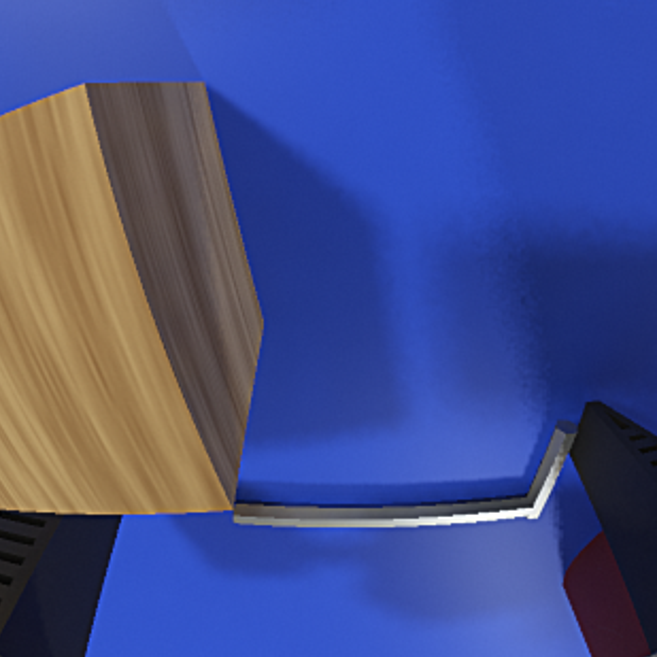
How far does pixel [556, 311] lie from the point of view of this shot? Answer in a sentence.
Looking through the camera, pixel [556, 311] is about 9.6 cm away.
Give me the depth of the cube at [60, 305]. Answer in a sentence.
Seen from the camera, the cube at [60, 305] lies at a depth of 4.0 cm.
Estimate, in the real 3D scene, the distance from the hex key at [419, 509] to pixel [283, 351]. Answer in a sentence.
The estimated distance from pixel [283, 351] to the hex key at [419, 509] is 5.7 cm.
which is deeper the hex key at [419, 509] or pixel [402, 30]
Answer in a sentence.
Given the hex key at [419, 509] and pixel [402, 30], the farther one from the lens is the hex key at [419, 509].
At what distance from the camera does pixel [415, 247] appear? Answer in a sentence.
The camera depth at pixel [415, 247] is 8.8 cm.
